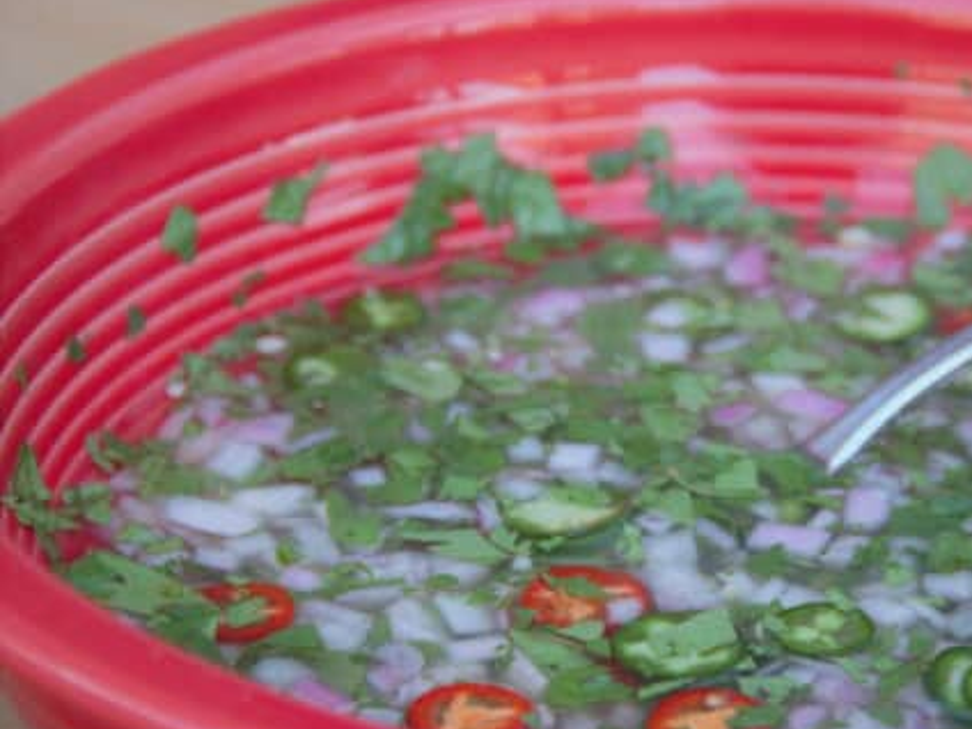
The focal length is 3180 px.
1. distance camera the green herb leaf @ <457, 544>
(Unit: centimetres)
Approximately 41.9 centimetres.
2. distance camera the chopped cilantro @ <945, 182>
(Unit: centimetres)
Approximately 51.3 centimetres.
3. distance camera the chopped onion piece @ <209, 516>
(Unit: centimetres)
Approximately 43.1 centimetres.
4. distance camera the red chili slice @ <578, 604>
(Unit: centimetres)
Approximately 40.6 centimetres.
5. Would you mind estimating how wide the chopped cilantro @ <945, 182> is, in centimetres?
Approximately 1.3 centimetres.
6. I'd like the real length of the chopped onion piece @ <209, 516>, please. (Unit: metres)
Approximately 0.013 metres.
